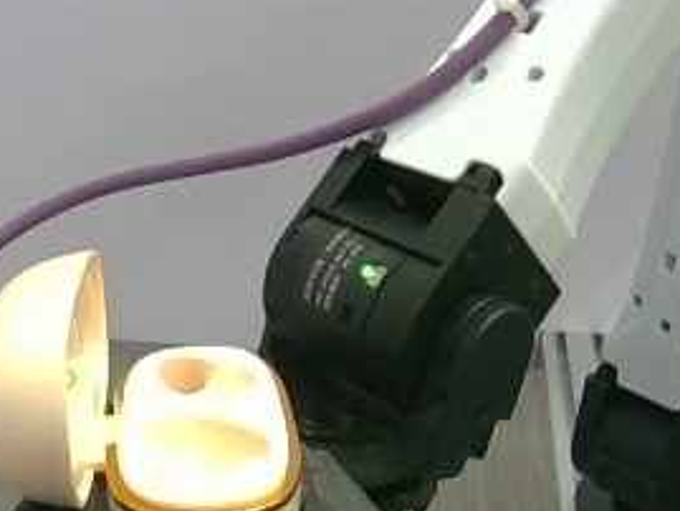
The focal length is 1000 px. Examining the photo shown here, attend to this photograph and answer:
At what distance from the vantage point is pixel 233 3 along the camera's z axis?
754 mm

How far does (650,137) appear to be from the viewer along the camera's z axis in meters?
0.777

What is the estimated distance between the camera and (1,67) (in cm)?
79.4

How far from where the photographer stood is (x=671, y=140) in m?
0.450

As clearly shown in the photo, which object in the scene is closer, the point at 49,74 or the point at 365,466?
the point at 365,466

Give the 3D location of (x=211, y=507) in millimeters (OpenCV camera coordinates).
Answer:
(-14, 27, 104)

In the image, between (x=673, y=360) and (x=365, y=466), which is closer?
(x=365, y=466)

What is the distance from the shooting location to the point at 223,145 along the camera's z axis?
79.7cm

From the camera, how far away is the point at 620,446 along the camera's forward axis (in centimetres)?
48.9

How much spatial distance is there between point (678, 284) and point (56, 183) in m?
0.542

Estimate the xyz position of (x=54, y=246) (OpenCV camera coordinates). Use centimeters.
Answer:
(-24.8, -0.8, 84.6)

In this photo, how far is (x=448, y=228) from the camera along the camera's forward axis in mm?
297

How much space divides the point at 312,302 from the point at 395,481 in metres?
0.061

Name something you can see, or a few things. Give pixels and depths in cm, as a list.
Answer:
- cream charging case [206, 466]: 11.1 cm

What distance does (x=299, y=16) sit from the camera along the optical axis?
75.2cm

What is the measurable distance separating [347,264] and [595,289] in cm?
55.8

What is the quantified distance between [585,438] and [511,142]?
9.58 inches

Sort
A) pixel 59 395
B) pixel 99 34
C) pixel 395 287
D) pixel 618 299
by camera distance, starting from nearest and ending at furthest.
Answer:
pixel 59 395 → pixel 395 287 → pixel 99 34 → pixel 618 299
